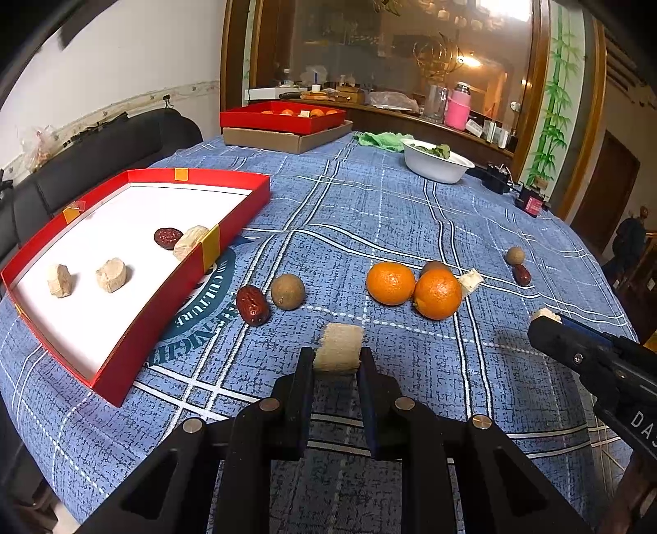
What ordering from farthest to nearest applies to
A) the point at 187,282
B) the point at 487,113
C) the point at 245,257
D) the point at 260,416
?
the point at 487,113, the point at 245,257, the point at 187,282, the point at 260,416

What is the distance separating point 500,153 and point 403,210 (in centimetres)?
71.7

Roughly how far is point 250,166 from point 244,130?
0.16 meters

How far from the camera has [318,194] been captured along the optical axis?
295mm

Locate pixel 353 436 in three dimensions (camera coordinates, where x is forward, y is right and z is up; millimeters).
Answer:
(108, 11, -70)

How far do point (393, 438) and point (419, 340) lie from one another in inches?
3.84

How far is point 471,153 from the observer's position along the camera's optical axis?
68.2cm

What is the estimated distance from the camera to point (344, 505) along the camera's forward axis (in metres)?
0.08

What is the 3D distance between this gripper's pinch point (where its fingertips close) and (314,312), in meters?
0.04

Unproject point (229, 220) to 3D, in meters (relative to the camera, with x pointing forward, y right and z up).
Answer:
(0.194, -0.084, 0.059)

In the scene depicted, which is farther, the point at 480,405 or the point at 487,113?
the point at 487,113

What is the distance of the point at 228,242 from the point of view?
0.20 meters

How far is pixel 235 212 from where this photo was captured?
202 mm

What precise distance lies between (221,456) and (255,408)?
0.068 feet

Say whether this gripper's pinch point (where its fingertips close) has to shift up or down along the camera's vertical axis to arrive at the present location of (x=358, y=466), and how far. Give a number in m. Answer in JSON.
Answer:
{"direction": "down", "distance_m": 0.046}

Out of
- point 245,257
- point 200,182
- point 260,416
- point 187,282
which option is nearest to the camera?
point 260,416

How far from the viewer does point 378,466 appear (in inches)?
3.81

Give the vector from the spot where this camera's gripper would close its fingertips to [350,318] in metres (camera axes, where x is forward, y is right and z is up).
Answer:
(0.031, 0.013, 0.017)

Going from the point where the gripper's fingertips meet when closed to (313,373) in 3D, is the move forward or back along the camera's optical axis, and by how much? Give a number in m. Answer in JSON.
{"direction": "back", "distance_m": 0.029}

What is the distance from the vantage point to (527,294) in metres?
0.20

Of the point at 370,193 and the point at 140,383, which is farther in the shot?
the point at 370,193

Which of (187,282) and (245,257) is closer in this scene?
(187,282)

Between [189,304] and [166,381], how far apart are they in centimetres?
5.7

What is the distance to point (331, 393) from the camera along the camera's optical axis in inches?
4.90

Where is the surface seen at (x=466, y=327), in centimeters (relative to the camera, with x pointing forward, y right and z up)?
(16.5, 10.0, -2.6)

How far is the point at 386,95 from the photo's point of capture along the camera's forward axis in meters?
0.83

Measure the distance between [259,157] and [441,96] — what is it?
0.72 m
